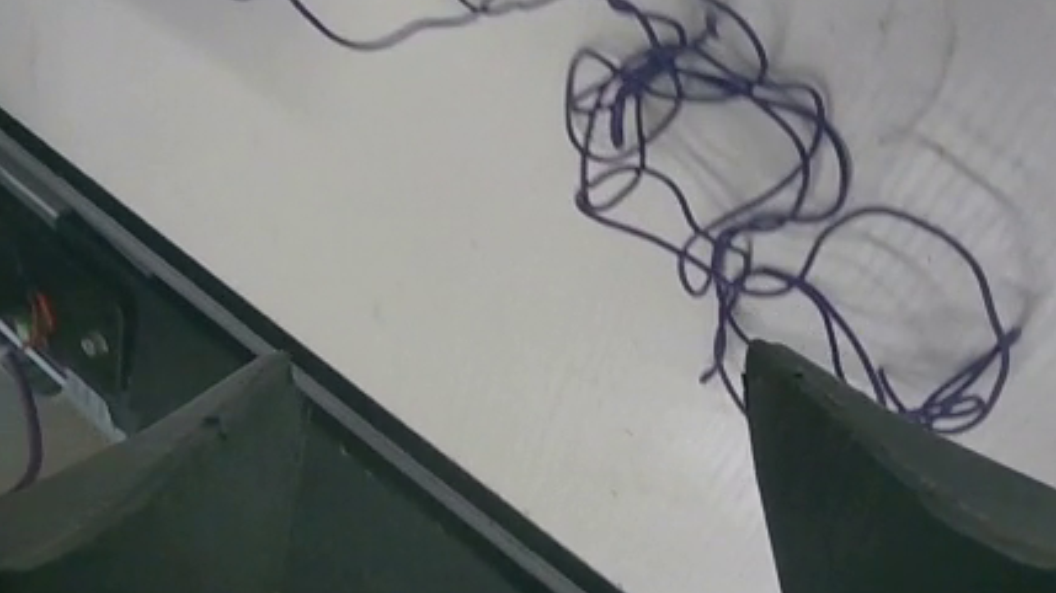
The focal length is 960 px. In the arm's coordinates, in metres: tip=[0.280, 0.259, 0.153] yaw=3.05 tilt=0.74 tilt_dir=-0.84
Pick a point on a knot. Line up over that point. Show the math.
Knot: at (653, 72)
Where the gripper would land: (814, 144)
Error right in the picture ≈ -0.049 m
Error up in the picture ≈ 0.013 m
Picture right, in the arm's axes = (cos(yaw), sin(yaw)) = (cos(3.05), sin(3.05)) = (-0.996, 0.091)
Picture up, in the arm's axes = (-sin(yaw), cos(yaw)) = (-0.091, -0.996)
Move = error right * picture right + error up * picture up = -0.049 * (-0.996, 0.091) + 0.013 * (-0.091, -0.996) = (0.048, -0.017) m
Goal = tip + move = (0.280, 0.259) + (0.048, -0.017) = (0.328, 0.242) m
Length of the move = sqrt(0.048^2 + (-0.017)^2) = 0.051 m
Lined up to begin with (within 0.02 m)? 0.051 >= 0.02, so no
